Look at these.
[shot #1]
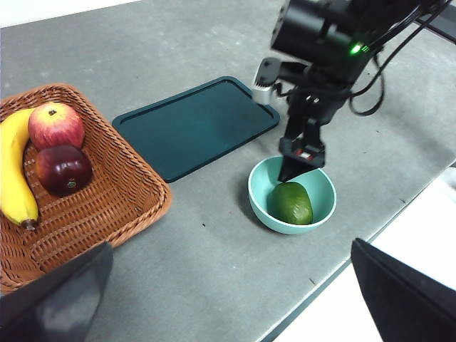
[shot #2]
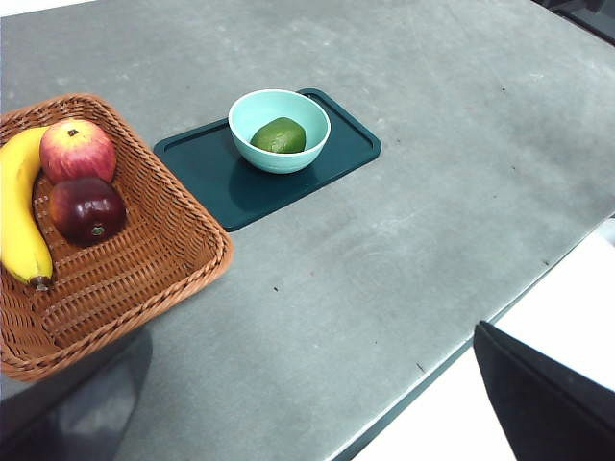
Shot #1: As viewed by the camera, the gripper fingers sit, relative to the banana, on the right.
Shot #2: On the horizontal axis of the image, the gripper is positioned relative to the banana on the right.
